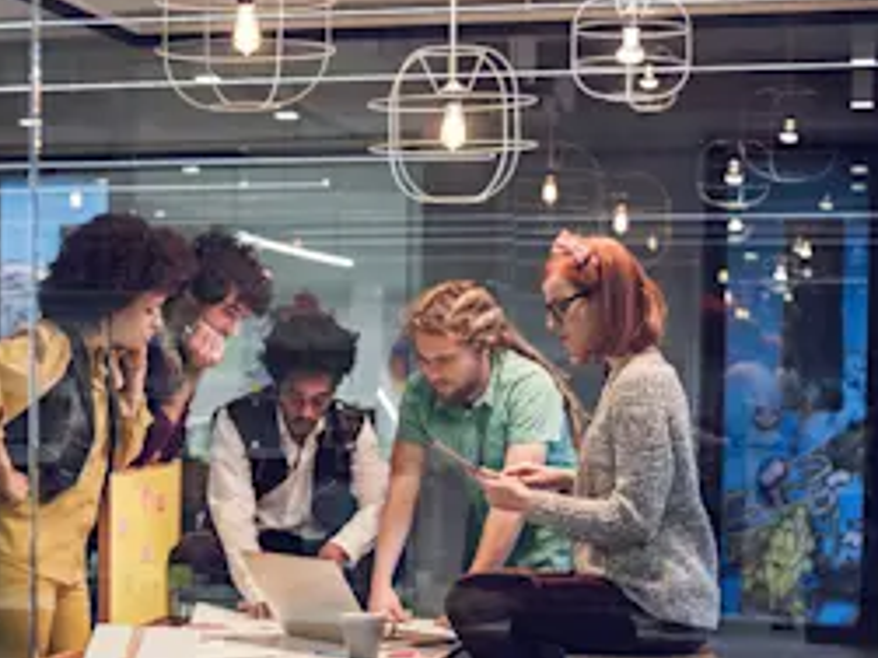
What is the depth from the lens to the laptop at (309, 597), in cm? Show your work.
Edges: (246, 554), (341, 641)
Actual span across the view ≈ 26.2 cm
Span in pixels = sqrt((341 - 246)^2 + (641 - 554)^2) = 129 px
Focal length ≈ 2100 px
Depth = focal length * actual span / span in pixels = 2100 * 26.2 / 129 = 426.5 cm
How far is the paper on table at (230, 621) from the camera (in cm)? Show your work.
Edges: (191, 616), (284, 636)
Actual span across the view ≈ 19.5 cm
Span in pixels = sqrt((284 - 191)^2 + (636 - 616)^2) = 95 px
Depth = focal length * actual span / span in pixels = 2100 * 19.5 / 95 = 431.1 cm
